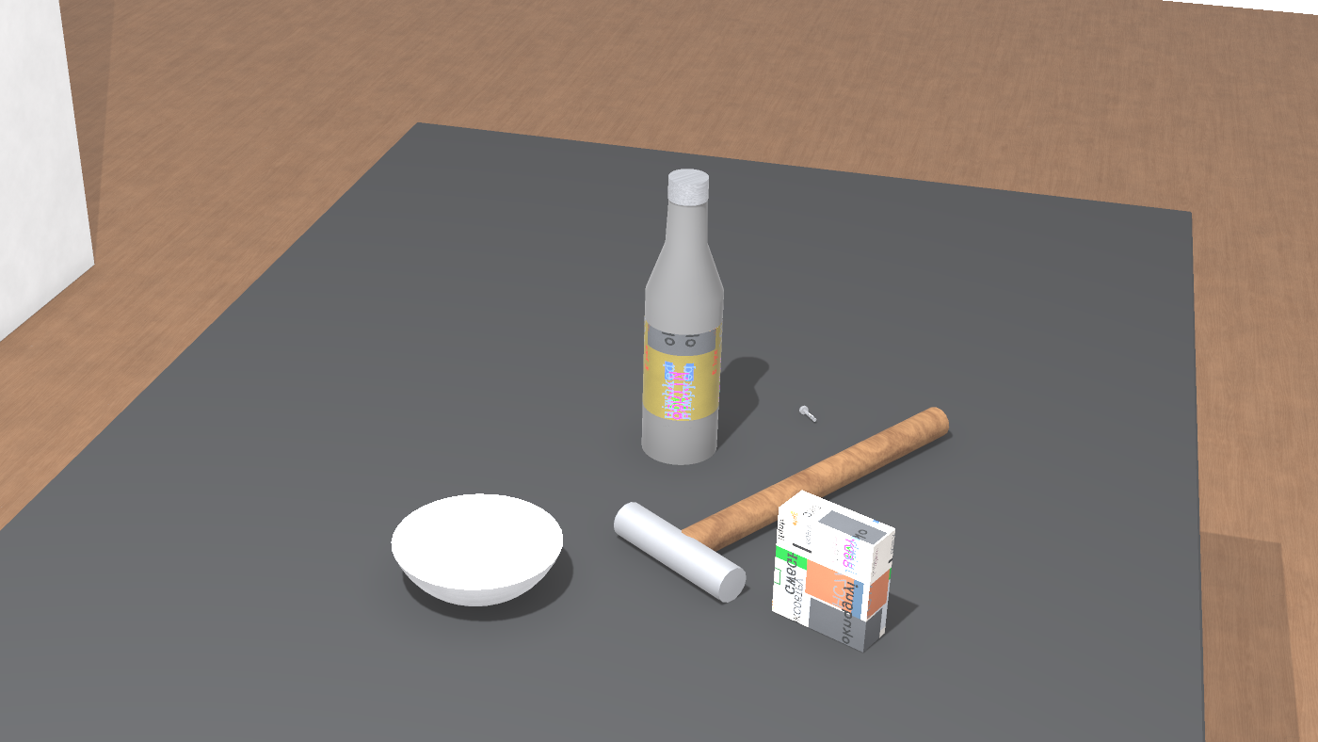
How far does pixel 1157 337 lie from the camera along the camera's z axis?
1648 millimetres

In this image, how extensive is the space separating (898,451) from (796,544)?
0.758 feet

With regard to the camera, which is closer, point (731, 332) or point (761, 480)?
point (761, 480)

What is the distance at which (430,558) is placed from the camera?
1299mm

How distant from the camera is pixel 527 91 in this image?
4.63 m

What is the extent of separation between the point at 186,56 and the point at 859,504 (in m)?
3.79

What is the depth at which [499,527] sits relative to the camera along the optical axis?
52.03 inches

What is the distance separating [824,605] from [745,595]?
71mm

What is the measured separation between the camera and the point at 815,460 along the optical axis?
56.94 inches

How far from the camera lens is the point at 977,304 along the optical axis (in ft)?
5.57

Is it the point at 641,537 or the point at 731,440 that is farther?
the point at 731,440

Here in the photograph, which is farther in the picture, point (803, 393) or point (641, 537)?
point (803, 393)

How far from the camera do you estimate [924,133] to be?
444.4 cm

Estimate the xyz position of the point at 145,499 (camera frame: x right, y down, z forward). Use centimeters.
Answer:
(-38.5, 9.6, 137.3)

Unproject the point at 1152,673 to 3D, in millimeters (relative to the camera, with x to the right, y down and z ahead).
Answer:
(328, 201, 1219)

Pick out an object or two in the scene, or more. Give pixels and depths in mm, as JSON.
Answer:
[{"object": "bowl", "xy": [477, 548], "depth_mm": 1317}, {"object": "hammer", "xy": [763, 506], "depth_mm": 1344}]

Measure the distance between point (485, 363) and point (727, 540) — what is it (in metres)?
0.34

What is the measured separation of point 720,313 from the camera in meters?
1.39
